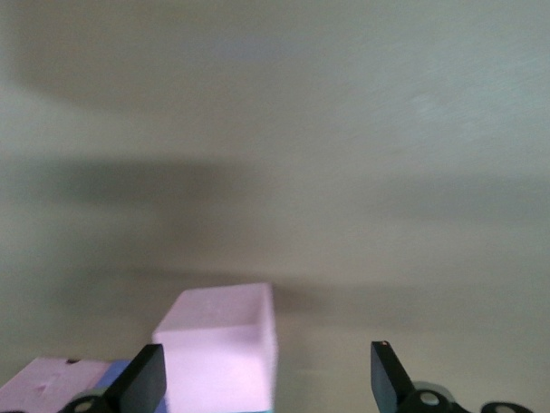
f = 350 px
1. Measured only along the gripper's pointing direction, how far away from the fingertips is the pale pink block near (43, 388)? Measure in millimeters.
74 mm along the approach axis.
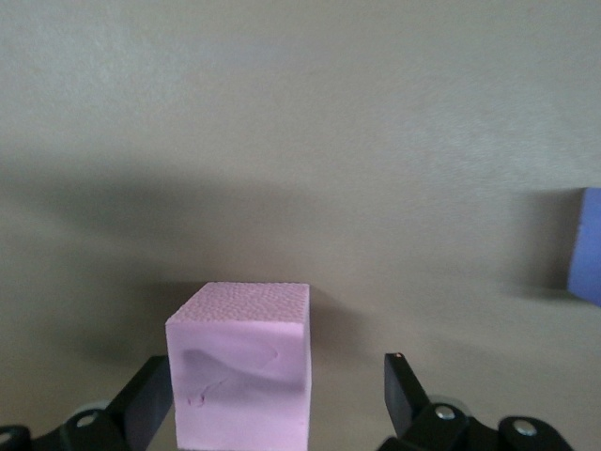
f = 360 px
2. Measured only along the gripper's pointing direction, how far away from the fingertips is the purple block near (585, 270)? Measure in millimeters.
25 mm along the approach axis.
